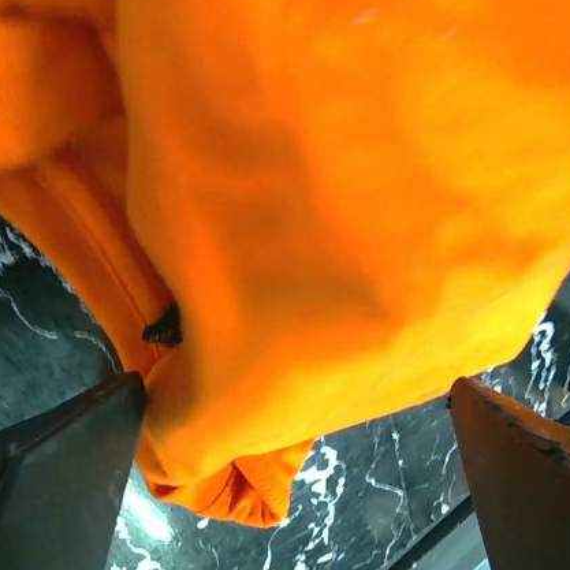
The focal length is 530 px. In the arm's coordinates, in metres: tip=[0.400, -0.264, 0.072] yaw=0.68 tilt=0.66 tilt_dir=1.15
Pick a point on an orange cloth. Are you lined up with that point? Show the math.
Orange cloth: at (153, 97)
Where the gripper would land if lowered vertically: (208, 295)
Offset right in the picture: about -0.024 m
Offset up in the picture: about 0.075 m
Picture right, in the arm's axes = (cos(yaw), sin(yaw)) = (cos(0.68), sin(0.68)) = (0.778, 0.629)
Picture up, in the arm's axes = (-sin(yaw), cos(yaw)) = (-0.629, 0.778)
Move = offset right * picture right + offset up * picture up = -0.024 * (0.778, 0.629) + 0.075 * (-0.629, 0.778) = (-0.066, 0.043) m
New position = tip + move = (0.400, -0.264) + (-0.066, 0.043) = (0.334, -0.221) m
Distance to move = sqrt((-0.066)^2 + 0.043^2) = 0.079 m
Lined up (within 0.02 m)? 0.079 >= 0.02, so no
